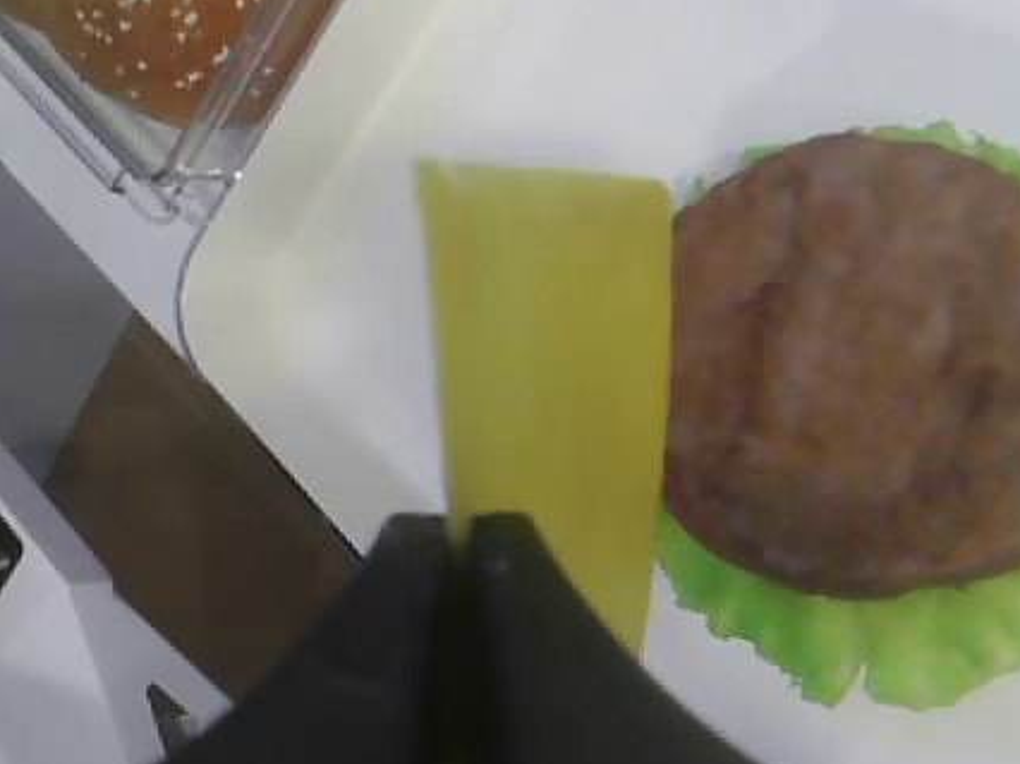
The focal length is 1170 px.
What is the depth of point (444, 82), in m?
0.324
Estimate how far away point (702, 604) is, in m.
0.262
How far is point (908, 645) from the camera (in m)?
0.240
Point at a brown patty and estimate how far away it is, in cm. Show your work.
Location: (891, 367)
Opposite edges: (881, 595), (897, 143)
Size in pixels = sqrt((897 - 881)**2 + (595 - 143)**2) = 452 px
Real size ~ 8.6 cm
Depth = focal length * real size / size in pixels = 1170 * 8.6 / 452 = 22.3 cm
